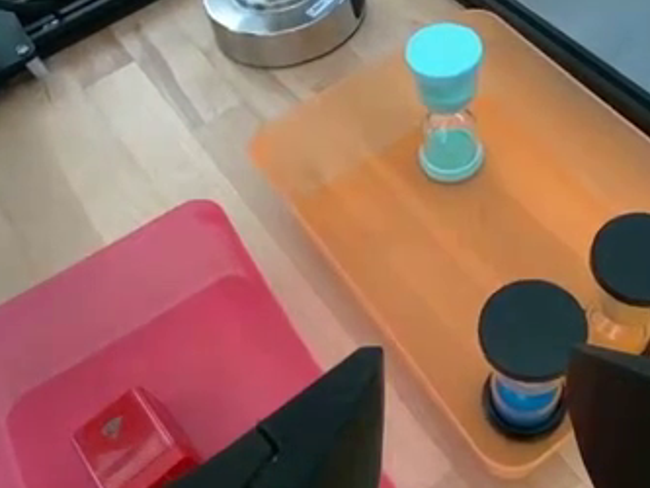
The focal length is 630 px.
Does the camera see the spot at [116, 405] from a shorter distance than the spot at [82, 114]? yes
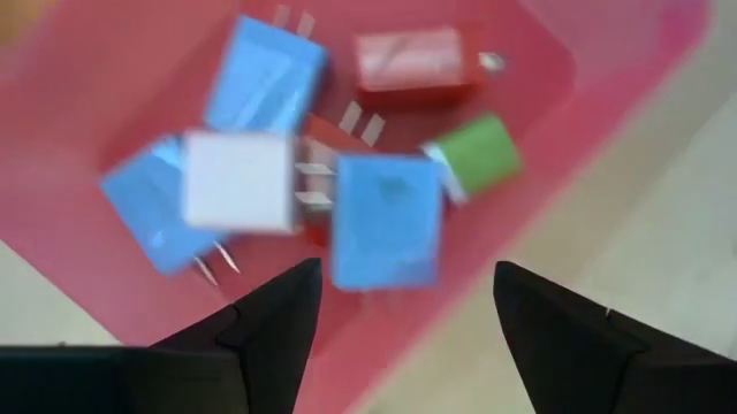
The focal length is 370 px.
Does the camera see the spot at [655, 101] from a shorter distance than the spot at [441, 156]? no
